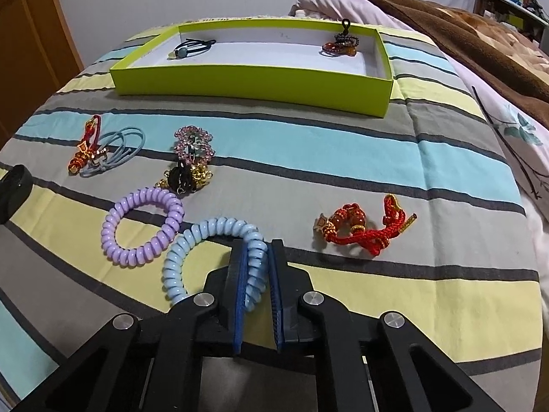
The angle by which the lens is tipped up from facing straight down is 34 degrees.
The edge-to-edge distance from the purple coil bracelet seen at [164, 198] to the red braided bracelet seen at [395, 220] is 0.07 meters.
